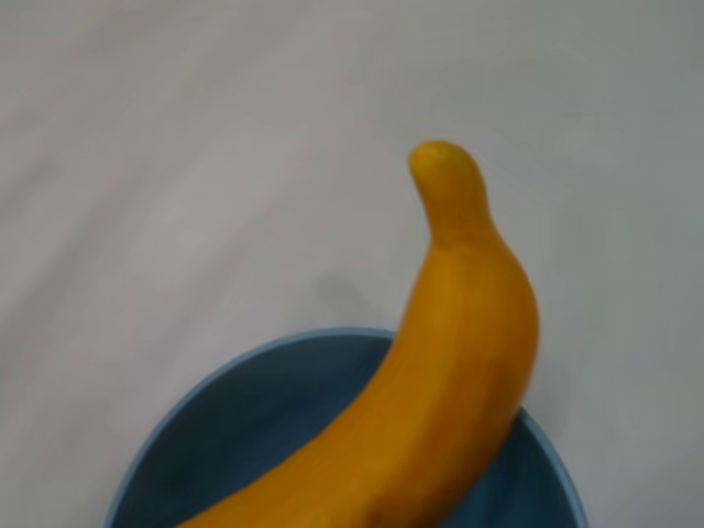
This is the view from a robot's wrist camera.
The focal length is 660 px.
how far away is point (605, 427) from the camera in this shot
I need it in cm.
24.9

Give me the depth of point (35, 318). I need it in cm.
34.2

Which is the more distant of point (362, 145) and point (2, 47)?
point (2, 47)

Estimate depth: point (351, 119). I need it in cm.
35.1

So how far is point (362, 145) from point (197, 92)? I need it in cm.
11.4

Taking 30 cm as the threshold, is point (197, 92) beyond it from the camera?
Yes

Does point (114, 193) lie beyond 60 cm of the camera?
No

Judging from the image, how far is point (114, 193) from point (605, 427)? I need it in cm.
27.4

